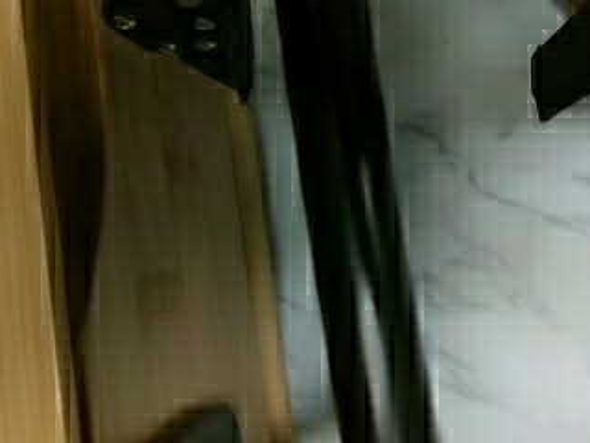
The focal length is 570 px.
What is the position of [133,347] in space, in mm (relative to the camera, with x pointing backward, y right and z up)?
(-125, -36, -28)

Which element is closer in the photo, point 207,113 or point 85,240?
point 85,240

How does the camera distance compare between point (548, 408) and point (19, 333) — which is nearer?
point (19, 333)

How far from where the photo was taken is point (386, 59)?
0.704ft

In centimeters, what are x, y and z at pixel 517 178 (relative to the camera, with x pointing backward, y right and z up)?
(-20.1, 7.7, 1.5)

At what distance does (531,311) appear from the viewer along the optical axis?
19.9 cm

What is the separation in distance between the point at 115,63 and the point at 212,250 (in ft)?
0.204

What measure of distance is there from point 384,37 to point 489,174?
0.064 m

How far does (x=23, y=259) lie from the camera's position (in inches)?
3.86

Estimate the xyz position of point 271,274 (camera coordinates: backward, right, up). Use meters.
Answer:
(-0.209, -0.009, -0.019)

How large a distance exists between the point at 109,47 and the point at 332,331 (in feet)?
0.274

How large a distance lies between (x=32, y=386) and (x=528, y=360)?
0.533ft

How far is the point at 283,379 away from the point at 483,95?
0.125m

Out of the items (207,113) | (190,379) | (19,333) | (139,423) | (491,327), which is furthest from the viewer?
(491,327)

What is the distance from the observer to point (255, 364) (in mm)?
188

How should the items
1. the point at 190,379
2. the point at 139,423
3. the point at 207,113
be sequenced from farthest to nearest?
the point at 207,113
the point at 190,379
the point at 139,423

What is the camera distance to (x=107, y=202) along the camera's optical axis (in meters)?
0.123

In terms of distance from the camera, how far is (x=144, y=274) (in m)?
0.134

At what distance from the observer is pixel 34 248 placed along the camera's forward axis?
98mm

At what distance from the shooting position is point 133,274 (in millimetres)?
129

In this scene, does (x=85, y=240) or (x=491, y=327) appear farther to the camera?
(x=491, y=327)

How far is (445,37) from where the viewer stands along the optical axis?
0.685 feet

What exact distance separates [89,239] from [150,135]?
41mm
